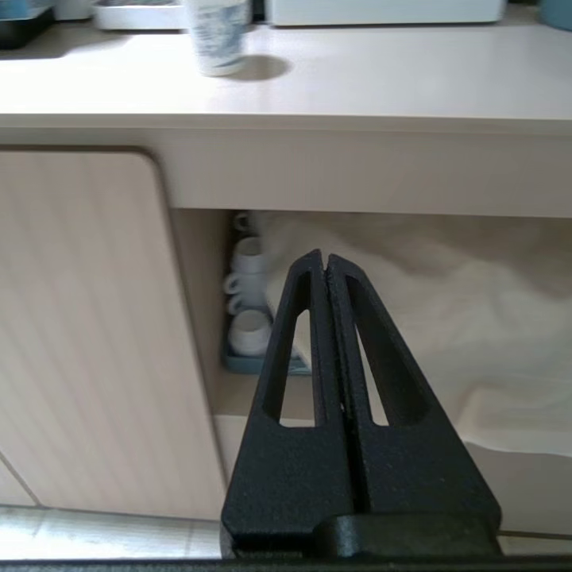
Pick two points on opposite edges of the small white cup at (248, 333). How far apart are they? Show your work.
Actual size ≈ 7.3 cm
Edges: (244, 355), (254, 310)
Size in pixels = √((254 - 244)² + (355 - 310)²) = 46 px
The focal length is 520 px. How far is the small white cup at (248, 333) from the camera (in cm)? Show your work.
Distance from the camera = focal length · actual size / size in pixels = 520 · 7.3 / 46 = 82.5 cm
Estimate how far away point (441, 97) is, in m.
0.465
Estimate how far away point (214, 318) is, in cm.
76.4
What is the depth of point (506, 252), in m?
0.728
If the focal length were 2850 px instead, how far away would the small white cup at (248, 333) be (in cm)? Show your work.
Distance from the camera = focal length · actual size / size in pixels = 2850 · 7.3 / 46 = 452.3 cm
